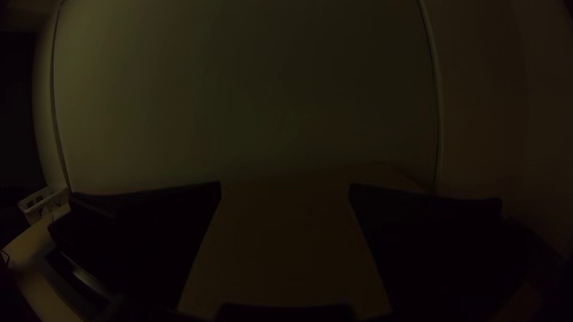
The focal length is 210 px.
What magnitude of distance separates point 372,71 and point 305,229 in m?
0.477

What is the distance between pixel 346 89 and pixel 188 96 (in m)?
0.471

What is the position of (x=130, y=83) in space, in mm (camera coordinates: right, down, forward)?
(-554, -187, 562)

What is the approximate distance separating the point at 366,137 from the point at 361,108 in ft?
0.293

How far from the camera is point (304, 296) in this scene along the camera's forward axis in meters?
0.178

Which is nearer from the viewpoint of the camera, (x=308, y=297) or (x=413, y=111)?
(x=308, y=297)

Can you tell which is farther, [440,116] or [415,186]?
[440,116]

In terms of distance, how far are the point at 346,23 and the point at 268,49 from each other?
247 mm

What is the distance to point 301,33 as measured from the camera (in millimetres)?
537

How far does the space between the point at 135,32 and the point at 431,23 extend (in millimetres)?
1047

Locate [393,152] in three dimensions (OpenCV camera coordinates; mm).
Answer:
(343, 54, 591)

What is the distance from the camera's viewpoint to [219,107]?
573 mm

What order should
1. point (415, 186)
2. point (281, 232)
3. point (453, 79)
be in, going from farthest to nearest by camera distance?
1. point (453, 79)
2. point (415, 186)
3. point (281, 232)

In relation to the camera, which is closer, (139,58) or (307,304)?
(307,304)

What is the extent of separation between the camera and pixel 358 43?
0.538 meters

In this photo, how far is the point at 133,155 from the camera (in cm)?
60.0

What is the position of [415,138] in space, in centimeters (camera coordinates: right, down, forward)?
(43.2, 0.9, 58.3)

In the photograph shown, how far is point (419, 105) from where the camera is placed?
0.563 m

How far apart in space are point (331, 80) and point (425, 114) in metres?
0.350

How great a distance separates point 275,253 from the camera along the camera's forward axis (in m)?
0.263

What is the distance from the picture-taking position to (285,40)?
541 millimetres

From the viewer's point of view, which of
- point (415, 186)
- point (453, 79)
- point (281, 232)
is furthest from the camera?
point (453, 79)

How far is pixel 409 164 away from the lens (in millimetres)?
597
